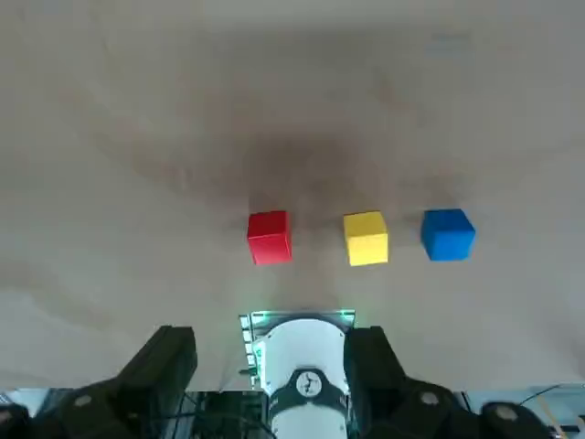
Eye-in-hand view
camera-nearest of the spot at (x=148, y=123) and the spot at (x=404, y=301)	the spot at (x=148, y=123)
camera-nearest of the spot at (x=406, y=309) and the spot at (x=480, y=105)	the spot at (x=480, y=105)
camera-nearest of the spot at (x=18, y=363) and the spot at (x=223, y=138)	the spot at (x=223, y=138)
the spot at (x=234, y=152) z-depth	16 in
